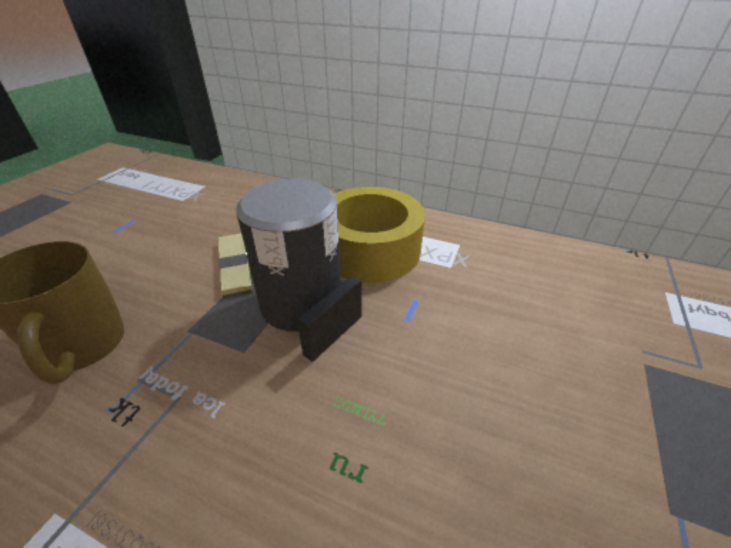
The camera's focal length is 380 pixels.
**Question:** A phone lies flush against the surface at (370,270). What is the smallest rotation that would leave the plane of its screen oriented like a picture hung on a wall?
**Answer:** About 0°.

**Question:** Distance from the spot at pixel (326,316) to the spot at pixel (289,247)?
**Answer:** About 6.1 cm.

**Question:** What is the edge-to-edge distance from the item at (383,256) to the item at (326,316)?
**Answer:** About 4.2 cm.

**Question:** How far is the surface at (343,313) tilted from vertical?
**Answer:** About 0°.

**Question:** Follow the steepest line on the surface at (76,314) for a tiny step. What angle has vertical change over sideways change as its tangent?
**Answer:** About 89°.

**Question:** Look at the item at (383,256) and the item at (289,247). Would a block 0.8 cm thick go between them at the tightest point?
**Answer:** Yes.

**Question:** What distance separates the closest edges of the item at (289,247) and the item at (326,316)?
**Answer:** About 0.5 cm.

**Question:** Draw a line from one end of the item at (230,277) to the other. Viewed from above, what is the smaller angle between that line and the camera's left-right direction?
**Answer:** About 72°.

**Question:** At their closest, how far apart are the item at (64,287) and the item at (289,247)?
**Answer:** About 11.0 cm.

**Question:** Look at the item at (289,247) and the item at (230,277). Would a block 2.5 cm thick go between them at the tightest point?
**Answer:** No.

